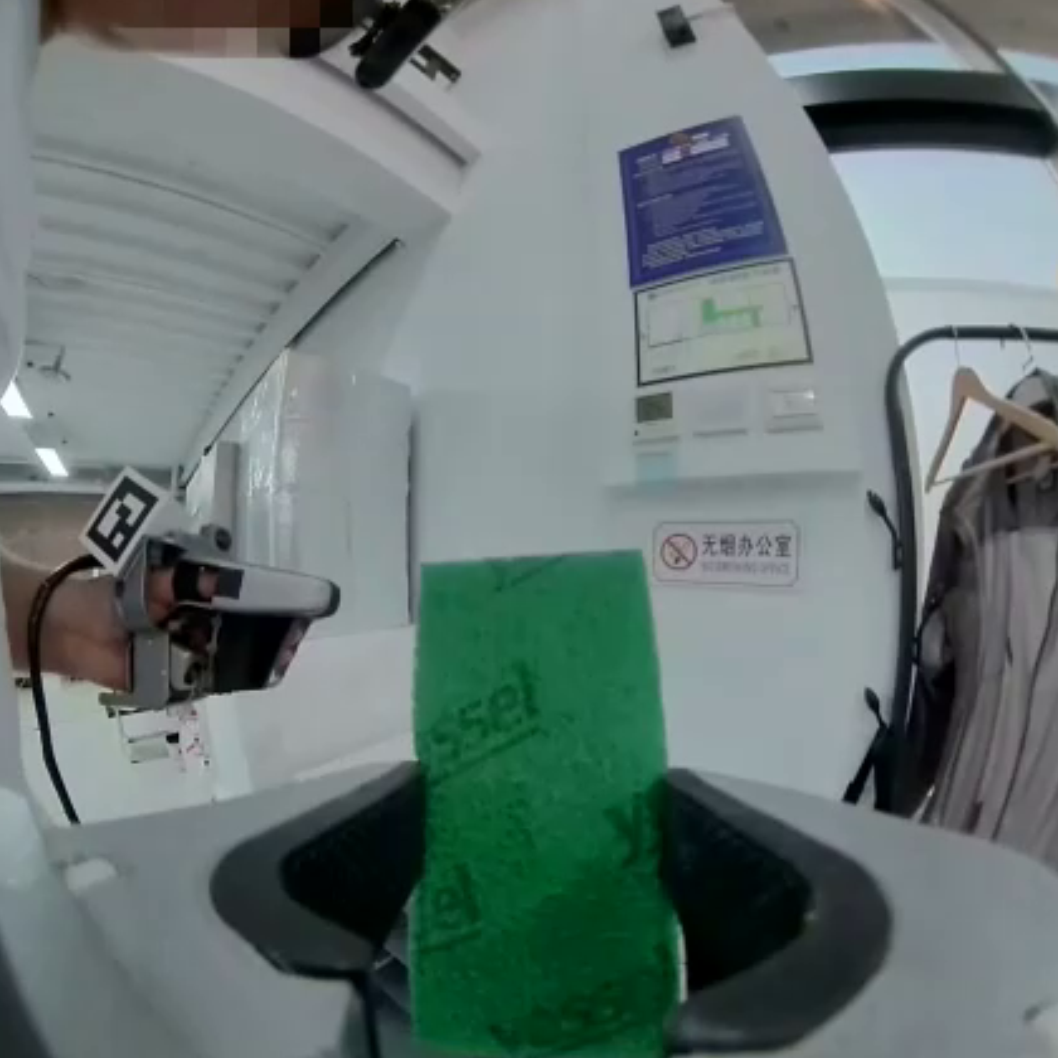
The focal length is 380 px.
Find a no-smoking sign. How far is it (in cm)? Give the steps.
Location: (721, 552)
Endpoints: (726, 522), (726, 585)
Span in pixels = 585 - 522 = 63 px
True span ≈ 10.9 cm
Depth = focal length · true span / span in pixels = 380 · 10.9 / 63 = 65.7 cm
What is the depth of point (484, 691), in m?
0.10
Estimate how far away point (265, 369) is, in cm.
199.0
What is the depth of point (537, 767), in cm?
9.1
